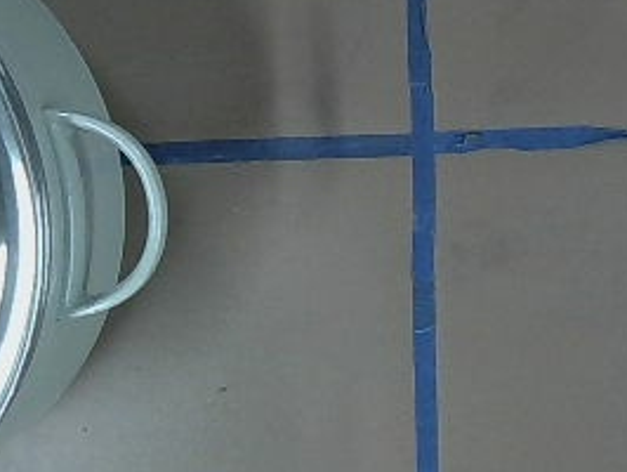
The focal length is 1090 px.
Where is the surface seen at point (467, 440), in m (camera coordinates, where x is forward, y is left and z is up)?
(0.500, -0.071, -0.094)

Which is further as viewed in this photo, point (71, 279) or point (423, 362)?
point (423, 362)

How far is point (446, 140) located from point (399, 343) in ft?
0.308

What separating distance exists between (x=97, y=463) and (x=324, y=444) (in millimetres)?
106

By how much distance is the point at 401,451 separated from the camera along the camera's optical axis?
0.501m

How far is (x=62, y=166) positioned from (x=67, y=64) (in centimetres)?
5.5

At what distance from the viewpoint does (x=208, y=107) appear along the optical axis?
1.592 feet

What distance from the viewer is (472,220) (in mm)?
488

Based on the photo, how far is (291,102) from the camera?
48.4 cm

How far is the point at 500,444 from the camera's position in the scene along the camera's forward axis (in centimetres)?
50.0

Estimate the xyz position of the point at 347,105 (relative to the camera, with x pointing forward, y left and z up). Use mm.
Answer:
(483, -15, 58)

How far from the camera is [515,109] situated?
0.482 meters

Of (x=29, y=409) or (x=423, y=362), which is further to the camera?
(x=423, y=362)

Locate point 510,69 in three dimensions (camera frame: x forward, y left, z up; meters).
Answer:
(0.480, -0.086, 0.073)

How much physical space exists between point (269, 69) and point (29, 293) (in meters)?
0.169

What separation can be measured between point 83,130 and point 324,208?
134mm

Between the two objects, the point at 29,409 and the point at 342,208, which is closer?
the point at 29,409

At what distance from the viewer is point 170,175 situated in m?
0.490

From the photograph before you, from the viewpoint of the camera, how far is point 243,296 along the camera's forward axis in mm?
495

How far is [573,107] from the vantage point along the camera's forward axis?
18.93 inches

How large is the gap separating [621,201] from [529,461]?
126 millimetres
